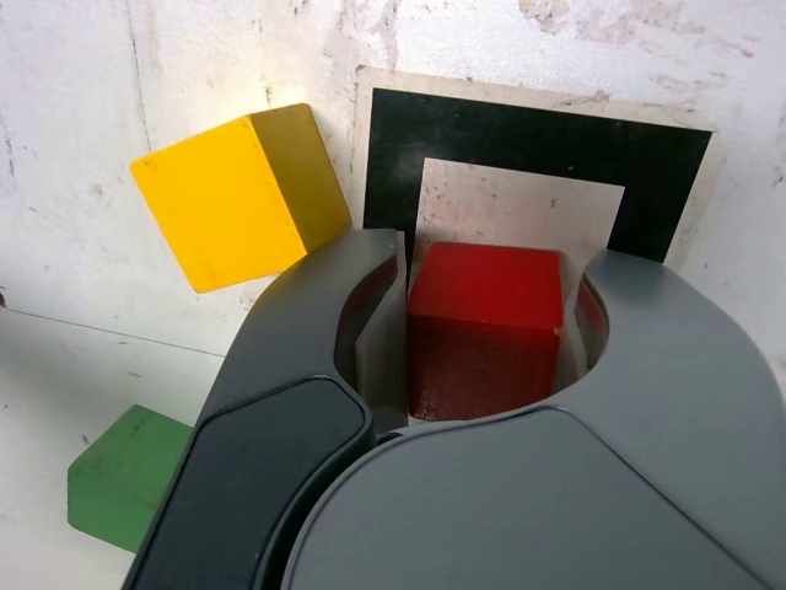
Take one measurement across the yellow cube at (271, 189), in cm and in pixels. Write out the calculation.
Actual span ≈ 5.3 cm
Edges: (163, 233), (330, 166)
Apparent span = √((330 - 163)² + (233 - 166)²) = 180 px
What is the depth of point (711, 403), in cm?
6.5
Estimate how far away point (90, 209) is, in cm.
18.2
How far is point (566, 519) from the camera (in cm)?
5.3
